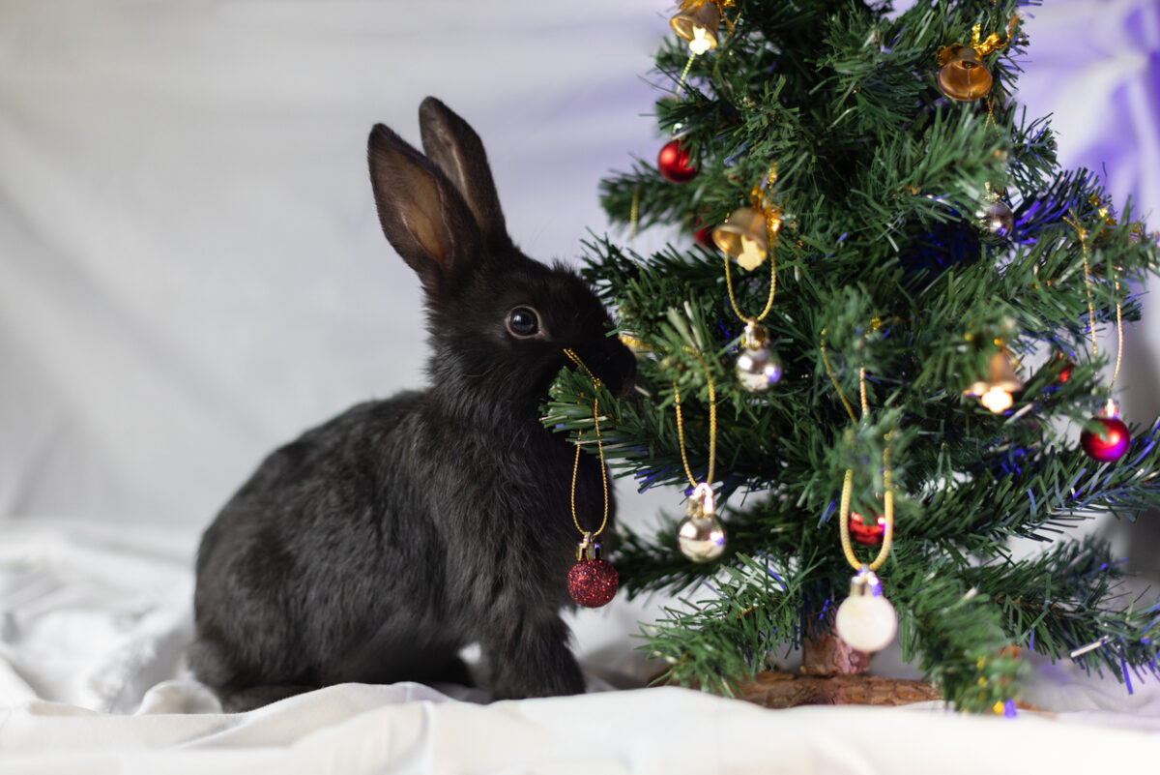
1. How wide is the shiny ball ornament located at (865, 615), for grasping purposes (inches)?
about 0.8 in
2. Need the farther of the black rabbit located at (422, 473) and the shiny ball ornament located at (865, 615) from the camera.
the black rabbit
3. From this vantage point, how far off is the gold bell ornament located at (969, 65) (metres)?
about 0.498 m
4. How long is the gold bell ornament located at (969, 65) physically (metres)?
about 0.037 m
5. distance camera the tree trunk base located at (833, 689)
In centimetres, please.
about 56.0 cm
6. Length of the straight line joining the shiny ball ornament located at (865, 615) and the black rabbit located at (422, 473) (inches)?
about 7.4 in
